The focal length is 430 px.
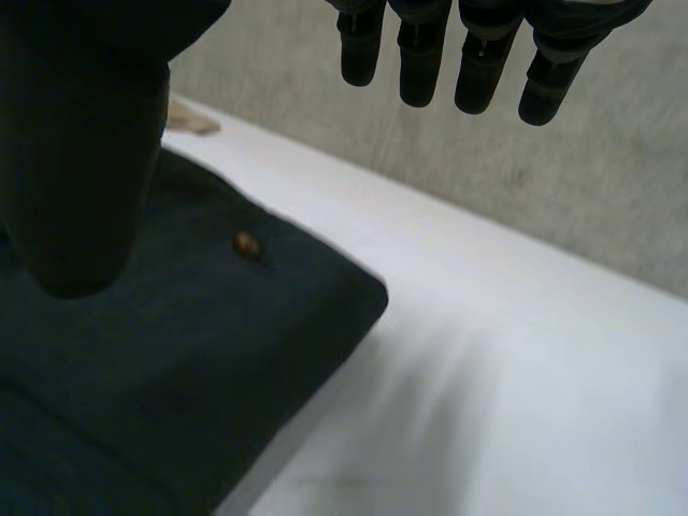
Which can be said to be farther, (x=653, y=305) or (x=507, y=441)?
(x=653, y=305)

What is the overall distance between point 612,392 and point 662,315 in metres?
0.23

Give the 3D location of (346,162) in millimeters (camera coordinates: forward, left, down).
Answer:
(721, -11, -156)

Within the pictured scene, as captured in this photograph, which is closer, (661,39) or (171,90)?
(661,39)

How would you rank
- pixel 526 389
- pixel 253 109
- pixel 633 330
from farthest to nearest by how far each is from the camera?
pixel 253 109 → pixel 633 330 → pixel 526 389

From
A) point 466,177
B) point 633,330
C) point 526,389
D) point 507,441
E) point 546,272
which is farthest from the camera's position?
point 466,177

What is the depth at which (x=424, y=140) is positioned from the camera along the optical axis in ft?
2.12

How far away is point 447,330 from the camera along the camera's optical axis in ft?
1.09

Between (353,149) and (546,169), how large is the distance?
0.980 ft

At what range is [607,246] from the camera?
1.841ft

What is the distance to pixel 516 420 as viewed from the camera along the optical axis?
26.3 cm

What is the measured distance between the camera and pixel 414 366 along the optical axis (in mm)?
285

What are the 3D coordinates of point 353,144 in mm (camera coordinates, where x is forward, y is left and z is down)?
(707, -21, -183)

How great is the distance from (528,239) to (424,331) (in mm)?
351

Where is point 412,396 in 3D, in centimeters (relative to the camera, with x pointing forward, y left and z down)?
(26.0, -4.4, 8.7)

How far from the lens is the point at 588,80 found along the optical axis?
1.700ft

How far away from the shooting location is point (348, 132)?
70.5 cm

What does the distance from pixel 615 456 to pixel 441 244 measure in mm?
273

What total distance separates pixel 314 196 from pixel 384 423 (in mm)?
338

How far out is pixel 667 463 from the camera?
0.859ft

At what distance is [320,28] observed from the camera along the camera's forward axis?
2.212 feet

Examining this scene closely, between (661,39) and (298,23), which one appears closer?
(661,39)

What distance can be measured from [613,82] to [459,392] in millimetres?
455
